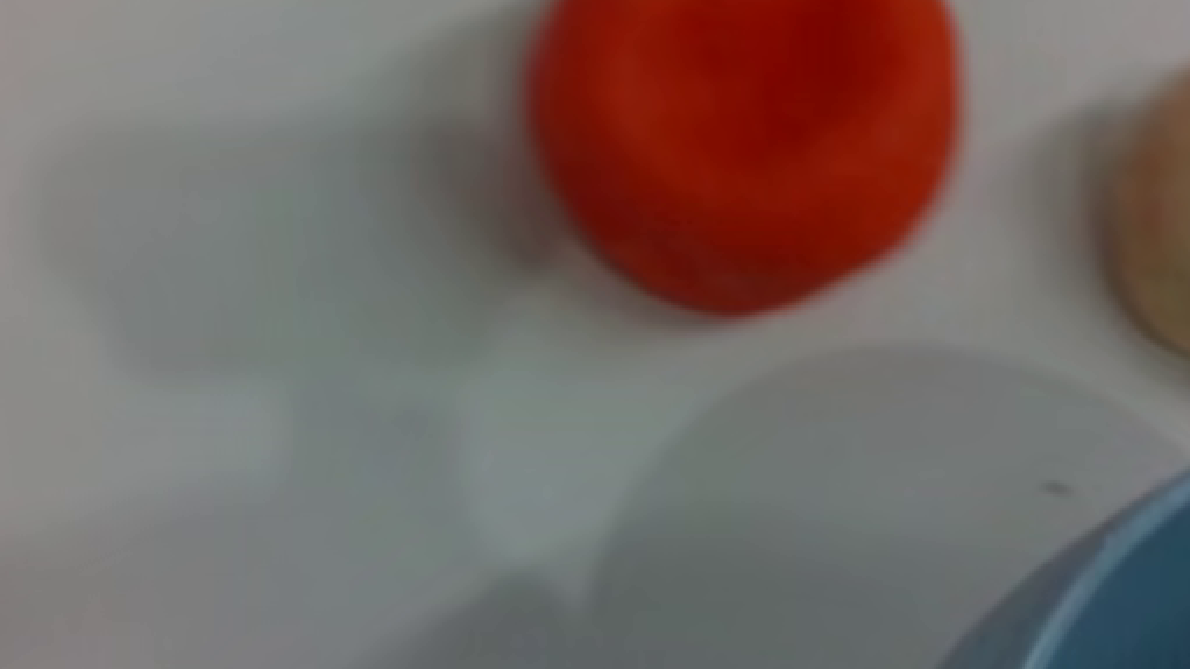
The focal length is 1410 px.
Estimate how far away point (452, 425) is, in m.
0.278
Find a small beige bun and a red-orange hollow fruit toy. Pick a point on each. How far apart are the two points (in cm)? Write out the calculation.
Small beige bun: at (1186, 208), depth ≈ 27.8 cm
Red-orange hollow fruit toy: at (748, 92), depth ≈ 25.5 cm
Gap across the image ≈ 9.1 cm
Depth gap = 27.8 - 25.5 = 2.3 cm
Distance = sqrt(gap across the image^2 + depth gap^2) = sqrt(9.1^2 + 2.3^2) = 9.4 cm
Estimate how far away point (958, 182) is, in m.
0.304
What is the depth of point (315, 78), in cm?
30.0
